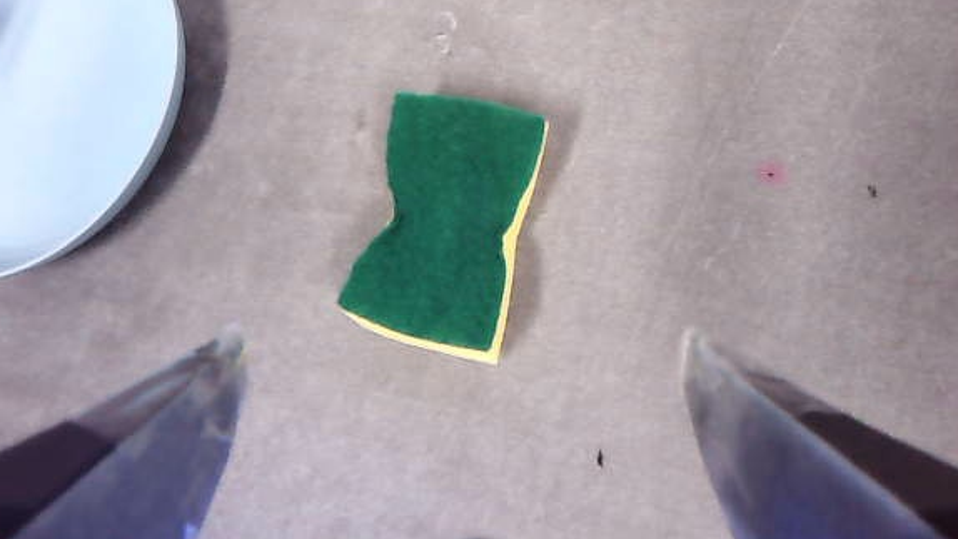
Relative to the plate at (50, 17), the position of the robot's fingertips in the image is lower.
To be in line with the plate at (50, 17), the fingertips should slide 0.23 m to the left.
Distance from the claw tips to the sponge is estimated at 0.16 m.
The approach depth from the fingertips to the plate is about 0.31 m.
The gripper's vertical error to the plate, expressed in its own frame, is 0.02 m up.
